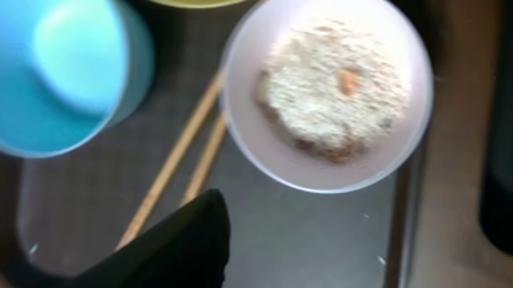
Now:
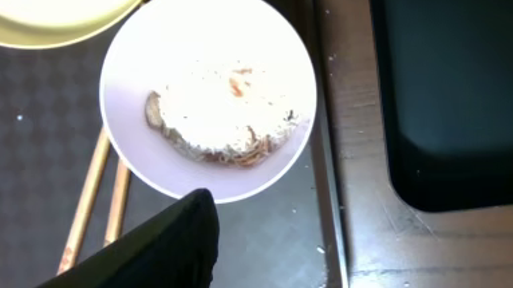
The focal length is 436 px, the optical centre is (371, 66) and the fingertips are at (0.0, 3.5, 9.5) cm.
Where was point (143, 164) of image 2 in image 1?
[246, 135]
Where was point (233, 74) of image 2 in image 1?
[343, 71]
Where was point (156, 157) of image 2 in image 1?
[255, 131]
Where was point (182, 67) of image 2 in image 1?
[299, 54]
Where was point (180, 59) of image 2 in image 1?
[297, 45]
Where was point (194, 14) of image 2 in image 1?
[325, 6]
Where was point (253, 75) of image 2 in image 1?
[362, 77]
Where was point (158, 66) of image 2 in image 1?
[278, 48]
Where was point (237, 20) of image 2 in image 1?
[363, 22]
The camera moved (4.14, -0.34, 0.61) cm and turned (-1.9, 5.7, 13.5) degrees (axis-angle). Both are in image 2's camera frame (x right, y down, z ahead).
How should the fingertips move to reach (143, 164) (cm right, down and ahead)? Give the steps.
Same point in image 1: (246, 135)
Lens distortion: small
With the camera's turn undone = (246, 135) rotated by (1.9, -5.7, -13.5) degrees = (218, 155)
Disparity in x = 218 - 143 = 75 px
Pixels from centre = 218 - 371 = -153 px
Depth = (focal length * move right - pixels from centre * move ahead) / disparity = (436 * 4.14 - (-153) * 0.61) / 75 = (1805.04 - (-93.33)) / 75 = 1898.37 / 75 = 25.3 cm
Right of the camera = (x - centre x) * depth / focal length = (143 - 371) * 25.3 / 436 = -13.2 cm
Down from the camera = (y - centre y) * depth / focal length = (164 - 66) * 25.3 / 436 = 5.7 cm
Offset = (right, down, depth) - fingertips = (-13.2, 5.7, 25.3) - (0.0, 3.5, 9.5) = (-13.2, 2.2, 15.8) cm
Is that point where the fingertips would close? no
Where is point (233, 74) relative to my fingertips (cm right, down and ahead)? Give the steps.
Same point in image 1: (343, 71)
Lens distortion: small
With the camera's turn undone = (343, 71) rotated by (1.9, -5.7, -13.5) degrees = (300, 68)
Disparity in x = 300 - 233 = 67 px
Pixels from centre = 300 - 371 = -71 px
Depth = (focal length * move right - pixels from centre * move ahead) / disparity = (436 * 4.14 - (-71) * 0.61) / 67 = (1805.04 - (-43.31)) / 67 = 1848.35 / 67 = 27.6 cm
Right of the camera = (x - centre x) * depth / focal length = (233 - 371) * 27.6 / 436 = -8.7 cm
Down from the camera = (y - centre y) * depth / focal length = (74 - 66) * 27.6 / 436 = 0.5 cm
Offset = (right, down, depth) - fingertips = (-8.7, 0.5, 27.6) - (0.0, 3.5, 9.5) = (-8.7, -3.0, 18.1) cm
Is that point where the fingertips would close? no
